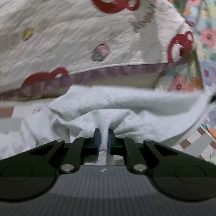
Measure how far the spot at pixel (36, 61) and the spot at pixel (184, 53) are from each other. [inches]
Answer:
Roughly 29.0 inches.
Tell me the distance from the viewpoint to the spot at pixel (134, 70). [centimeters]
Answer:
The depth is 54.6 centimeters.
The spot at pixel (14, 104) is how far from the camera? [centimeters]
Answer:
It's about 34.7 centimeters away.
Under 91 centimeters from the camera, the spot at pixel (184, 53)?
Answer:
Yep.
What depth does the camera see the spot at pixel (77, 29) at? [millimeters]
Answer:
Approximately 362 millimeters.
